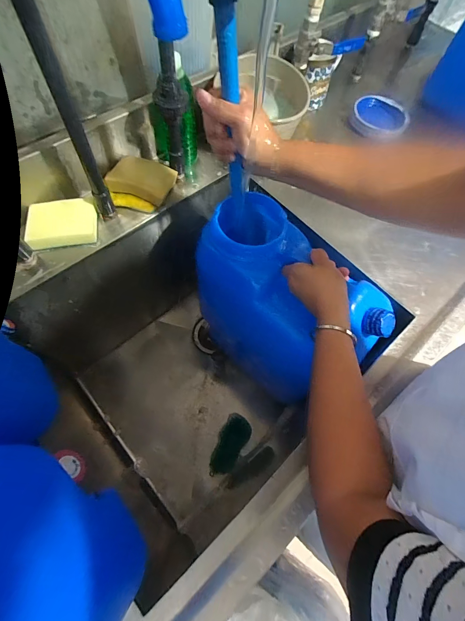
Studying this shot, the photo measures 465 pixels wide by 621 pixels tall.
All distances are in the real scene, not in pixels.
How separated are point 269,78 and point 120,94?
0.987ft

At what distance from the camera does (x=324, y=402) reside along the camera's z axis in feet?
1.029

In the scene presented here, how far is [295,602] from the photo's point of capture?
0.573 m

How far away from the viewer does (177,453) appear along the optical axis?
0.695 meters

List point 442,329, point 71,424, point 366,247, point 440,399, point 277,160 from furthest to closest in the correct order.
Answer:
1. point 71,424
2. point 366,247
3. point 442,329
4. point 277,160
5. point 440,399

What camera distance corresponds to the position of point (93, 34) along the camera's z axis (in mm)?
501

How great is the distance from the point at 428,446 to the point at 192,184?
53.7 cm

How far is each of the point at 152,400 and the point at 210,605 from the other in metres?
0.459

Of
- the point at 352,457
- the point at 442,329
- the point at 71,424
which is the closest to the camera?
the point at 352,457

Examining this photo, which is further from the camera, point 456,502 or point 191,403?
point 191,403

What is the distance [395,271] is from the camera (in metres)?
0.512

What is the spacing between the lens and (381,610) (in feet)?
0.556

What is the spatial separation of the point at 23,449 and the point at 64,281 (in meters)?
0.316

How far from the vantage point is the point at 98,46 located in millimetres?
519

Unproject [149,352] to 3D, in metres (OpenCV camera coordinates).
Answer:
(-0.216, 0.108, 0.775)

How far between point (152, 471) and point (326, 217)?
2.139 ft

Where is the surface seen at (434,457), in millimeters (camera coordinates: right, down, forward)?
(143, 104, 211)

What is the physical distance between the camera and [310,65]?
0.591 metres

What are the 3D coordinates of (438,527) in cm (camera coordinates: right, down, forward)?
(12.8, 13.4, 18.4)

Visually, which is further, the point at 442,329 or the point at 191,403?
the point at 191,403

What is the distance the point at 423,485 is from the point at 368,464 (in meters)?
0.066

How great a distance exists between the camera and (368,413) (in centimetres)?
30.3

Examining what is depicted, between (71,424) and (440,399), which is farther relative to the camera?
(71,424)
